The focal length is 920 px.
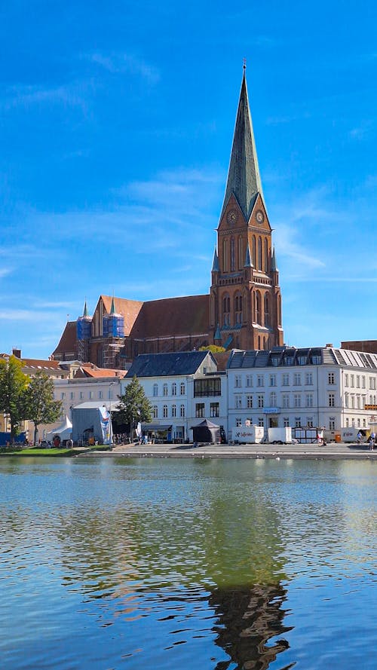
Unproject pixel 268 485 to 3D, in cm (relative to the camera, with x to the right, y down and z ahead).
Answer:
(457, 858, 5244)

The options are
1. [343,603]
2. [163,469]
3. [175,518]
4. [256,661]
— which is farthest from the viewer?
[163,469]

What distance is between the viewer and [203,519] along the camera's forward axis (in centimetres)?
3478

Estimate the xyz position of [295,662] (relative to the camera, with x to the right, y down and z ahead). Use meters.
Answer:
(1.78, 5.41, 15.25)

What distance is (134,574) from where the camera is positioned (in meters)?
22.7

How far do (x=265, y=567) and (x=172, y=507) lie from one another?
16.4 m

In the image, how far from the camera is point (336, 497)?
144 ft

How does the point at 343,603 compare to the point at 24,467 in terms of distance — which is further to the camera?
the point at 24,467

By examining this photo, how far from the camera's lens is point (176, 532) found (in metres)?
30.7

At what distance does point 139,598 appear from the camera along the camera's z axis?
65.0 feet

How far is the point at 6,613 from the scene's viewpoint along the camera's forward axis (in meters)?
18.5

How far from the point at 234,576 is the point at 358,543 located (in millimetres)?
6836

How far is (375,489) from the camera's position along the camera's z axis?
159 ft

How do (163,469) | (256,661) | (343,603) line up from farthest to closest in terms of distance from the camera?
(163,469)
(343,603)
(256,661)

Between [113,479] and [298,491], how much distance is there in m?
16.0

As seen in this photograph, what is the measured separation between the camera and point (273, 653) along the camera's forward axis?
15.7 meters

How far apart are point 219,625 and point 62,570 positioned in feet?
23.5

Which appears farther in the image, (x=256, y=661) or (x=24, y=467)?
(x=24, y=467)

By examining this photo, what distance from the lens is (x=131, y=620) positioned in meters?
17.8

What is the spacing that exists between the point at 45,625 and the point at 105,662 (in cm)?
272

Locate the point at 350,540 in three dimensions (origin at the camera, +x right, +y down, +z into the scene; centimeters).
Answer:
(499, 635, 2842)

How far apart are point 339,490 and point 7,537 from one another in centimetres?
2370
